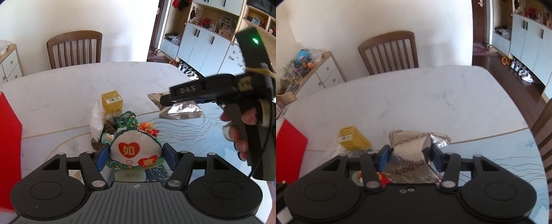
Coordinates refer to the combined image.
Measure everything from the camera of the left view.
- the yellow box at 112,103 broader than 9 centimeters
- No.
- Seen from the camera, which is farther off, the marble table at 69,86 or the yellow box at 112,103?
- The marble table.
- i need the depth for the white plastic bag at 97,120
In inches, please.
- 8.9 inches.
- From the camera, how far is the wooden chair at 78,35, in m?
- 0.785 meters.
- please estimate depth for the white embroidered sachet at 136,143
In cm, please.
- 12.6 centimeters.
